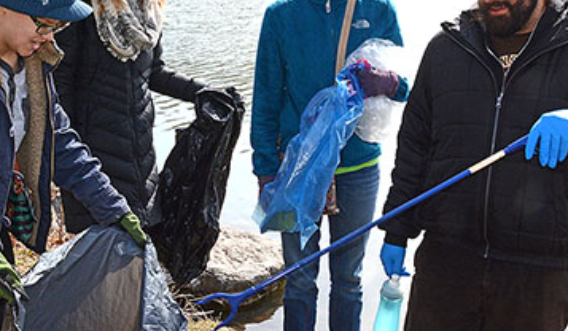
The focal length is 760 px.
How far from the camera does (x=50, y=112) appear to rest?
2.22 metres

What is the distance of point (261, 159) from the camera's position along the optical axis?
3082 millimetres

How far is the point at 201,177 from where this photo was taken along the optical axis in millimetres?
3297

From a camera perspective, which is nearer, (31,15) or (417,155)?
(31,15)

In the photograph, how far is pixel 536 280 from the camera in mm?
2289

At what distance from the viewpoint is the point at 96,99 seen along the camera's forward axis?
3072mm

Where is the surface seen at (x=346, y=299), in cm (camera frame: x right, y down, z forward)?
(25, 54, 311)

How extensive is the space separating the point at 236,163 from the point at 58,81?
5704mm

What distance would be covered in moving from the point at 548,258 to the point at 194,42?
1370 cm

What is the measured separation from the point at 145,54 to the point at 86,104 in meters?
0.32

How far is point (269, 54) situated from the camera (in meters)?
2.97

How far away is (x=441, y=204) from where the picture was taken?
95.6 inches

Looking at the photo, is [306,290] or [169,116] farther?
[169,116]

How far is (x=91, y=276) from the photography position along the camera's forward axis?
6.99 ft

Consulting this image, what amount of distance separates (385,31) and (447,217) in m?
0.92

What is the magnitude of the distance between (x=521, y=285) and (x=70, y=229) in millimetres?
1886

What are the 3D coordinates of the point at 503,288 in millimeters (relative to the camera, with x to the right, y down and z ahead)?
(656, 368, 2326)

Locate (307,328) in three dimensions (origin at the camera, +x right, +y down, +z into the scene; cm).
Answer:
(10, 67, 318)

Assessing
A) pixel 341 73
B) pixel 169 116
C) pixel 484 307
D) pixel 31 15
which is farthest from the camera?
pixel 169 116

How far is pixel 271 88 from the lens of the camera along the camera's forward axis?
302 cm

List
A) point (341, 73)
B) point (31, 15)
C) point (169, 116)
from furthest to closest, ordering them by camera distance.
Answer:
point (169, 116)
point (341, 73)
point (31, 15)

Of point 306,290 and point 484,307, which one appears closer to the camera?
point 484,307

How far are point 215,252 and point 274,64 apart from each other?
10.2 ft
